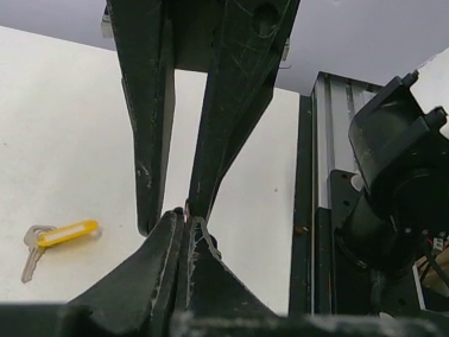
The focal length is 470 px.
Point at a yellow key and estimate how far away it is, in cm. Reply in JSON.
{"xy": [56, 236], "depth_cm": 35.9}
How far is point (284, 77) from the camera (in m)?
0.650
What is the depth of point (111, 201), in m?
0.411
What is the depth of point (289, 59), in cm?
63.3
